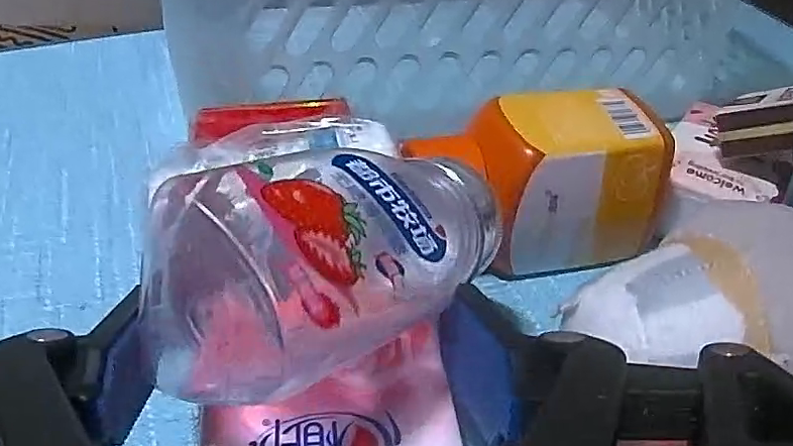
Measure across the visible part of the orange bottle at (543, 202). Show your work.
True size ≈ 5.4 cm
Edges: (534, 92), (549, 272)
Size in the image = √((549 − 534)² + (272 − 92)²) = 181 px
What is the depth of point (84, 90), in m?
0.341
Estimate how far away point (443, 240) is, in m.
0.138
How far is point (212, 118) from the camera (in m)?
0.261
